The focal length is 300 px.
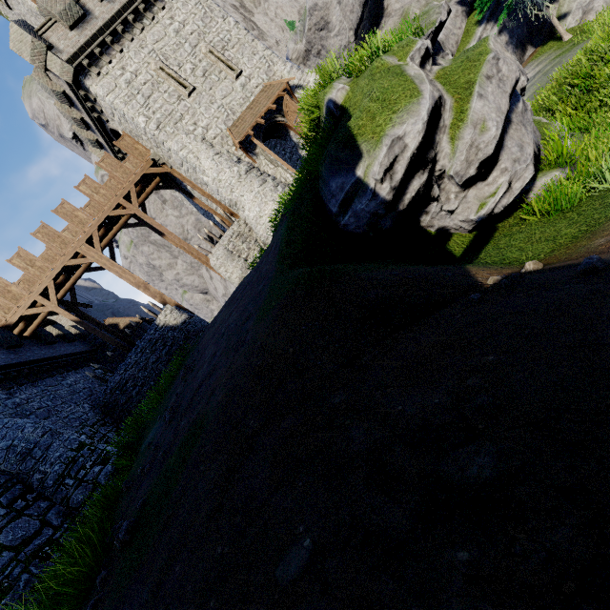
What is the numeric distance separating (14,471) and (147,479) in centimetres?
832

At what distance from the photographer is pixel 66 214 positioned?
19641 mm

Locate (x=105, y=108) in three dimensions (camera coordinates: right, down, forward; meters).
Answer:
(-12.53, -12.35, 19.14)

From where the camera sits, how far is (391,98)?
21.2ft

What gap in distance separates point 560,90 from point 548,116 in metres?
2.22

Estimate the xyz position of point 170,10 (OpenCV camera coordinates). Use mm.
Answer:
(-8457, -18497, 19125)

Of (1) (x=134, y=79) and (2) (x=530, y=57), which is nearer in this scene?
(1) (x=134, y=79)

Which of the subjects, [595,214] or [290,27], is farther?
[290,27]

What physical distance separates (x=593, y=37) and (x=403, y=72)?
1949 centimetres

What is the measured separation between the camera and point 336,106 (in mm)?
8719

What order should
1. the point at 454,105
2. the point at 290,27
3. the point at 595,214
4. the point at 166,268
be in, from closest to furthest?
the point at 595,214 → the point at 454,105 → the point at 290,27 → the point at 166,268

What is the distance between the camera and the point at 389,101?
6461 mm

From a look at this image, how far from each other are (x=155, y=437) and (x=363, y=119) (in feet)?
32.8

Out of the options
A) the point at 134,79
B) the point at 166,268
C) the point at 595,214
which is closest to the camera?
the point at 595,214

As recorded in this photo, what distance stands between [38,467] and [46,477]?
0.48 meters

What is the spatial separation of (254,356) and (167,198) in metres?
48.3

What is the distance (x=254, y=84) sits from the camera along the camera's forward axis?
20172mm

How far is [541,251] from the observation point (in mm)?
5809

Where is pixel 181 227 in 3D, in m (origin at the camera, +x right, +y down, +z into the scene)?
(-19.69, -12.39, 48.66)

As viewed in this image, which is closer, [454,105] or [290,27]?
[454,105]

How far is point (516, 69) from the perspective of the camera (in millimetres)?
6504

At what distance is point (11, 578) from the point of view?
7871mm

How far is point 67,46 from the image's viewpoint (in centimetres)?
1708
